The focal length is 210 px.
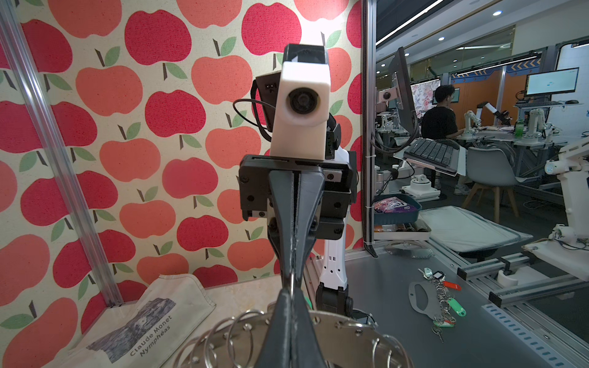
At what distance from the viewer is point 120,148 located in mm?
679

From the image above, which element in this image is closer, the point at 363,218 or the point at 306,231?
the point at 306,231

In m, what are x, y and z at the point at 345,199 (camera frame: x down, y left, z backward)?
(0.017, -0.053, -0.194)

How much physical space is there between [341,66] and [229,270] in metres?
0.831

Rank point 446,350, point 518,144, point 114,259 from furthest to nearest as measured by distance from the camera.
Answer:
1. point 518,144
2. point 114,259
3. point 446,350

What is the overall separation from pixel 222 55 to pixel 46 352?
3.067ft

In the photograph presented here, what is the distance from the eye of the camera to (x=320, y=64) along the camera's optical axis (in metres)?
0.134

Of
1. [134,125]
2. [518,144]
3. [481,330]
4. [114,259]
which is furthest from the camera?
[518,144]

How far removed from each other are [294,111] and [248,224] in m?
0.701

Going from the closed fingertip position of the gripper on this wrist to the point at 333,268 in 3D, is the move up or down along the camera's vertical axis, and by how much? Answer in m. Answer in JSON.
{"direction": "down", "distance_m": 0.151}

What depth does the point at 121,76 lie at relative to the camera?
24.87 inches

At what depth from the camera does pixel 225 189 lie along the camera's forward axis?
0.754m

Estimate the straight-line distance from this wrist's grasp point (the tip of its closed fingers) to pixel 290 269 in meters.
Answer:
0.023

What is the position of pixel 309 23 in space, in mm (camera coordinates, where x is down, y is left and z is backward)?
(-469, -64, -661)

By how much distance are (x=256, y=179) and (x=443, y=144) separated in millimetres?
937

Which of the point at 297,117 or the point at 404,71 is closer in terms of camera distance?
the point at 297,117

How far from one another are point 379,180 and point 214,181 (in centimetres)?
62.5

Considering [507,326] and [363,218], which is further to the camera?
[363,218]

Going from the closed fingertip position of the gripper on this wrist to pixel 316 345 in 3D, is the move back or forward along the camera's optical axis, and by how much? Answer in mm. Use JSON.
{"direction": "back", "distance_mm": 31}

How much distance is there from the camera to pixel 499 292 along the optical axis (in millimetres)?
593

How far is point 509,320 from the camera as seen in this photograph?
0.540 meters

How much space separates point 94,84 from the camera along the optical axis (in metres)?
0.629

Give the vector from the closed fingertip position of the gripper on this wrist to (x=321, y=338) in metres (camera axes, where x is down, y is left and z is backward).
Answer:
(0.036, -0.019, -0.027)

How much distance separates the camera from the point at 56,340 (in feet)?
1.950

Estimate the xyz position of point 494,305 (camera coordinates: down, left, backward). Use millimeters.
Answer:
(332, -580, -582)

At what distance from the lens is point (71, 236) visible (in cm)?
67.8

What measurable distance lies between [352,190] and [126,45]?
0.782 metres
